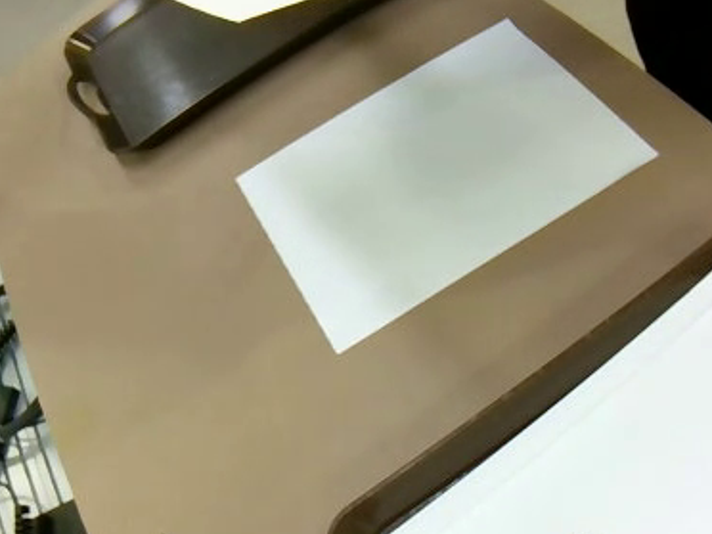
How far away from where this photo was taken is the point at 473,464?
1.356 ft

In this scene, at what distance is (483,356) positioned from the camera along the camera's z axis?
1.506 ft

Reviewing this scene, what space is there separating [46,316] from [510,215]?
428mm

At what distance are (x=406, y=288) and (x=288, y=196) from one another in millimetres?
144

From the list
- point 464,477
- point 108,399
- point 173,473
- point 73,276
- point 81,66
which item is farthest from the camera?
point 81,66

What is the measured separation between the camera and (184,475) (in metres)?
0.488

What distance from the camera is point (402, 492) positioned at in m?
0.416

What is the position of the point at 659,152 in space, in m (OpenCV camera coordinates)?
(0.228, -0.091, 0.490)

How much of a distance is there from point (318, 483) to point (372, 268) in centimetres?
16.4

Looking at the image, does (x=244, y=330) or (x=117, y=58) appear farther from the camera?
(x=117, y=58)

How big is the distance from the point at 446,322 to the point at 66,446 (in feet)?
1.087

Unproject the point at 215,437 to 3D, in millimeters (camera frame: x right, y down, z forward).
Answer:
(-104, 124, 496)

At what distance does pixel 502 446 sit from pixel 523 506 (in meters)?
0.040

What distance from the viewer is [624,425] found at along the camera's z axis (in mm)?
397

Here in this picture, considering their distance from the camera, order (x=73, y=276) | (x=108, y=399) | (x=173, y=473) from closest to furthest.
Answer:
(x=173, y=473) < (x=108, y=399) < (x=73, y=276)

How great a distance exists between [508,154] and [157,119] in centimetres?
35.8

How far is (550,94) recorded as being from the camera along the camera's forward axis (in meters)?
0.549

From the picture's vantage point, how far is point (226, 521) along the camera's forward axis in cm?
46.0

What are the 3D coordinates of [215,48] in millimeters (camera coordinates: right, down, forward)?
(-148, -236, 715)

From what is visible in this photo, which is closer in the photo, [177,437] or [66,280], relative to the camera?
[177,437]

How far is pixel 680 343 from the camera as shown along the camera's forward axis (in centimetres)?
40.9

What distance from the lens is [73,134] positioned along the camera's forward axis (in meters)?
0.738
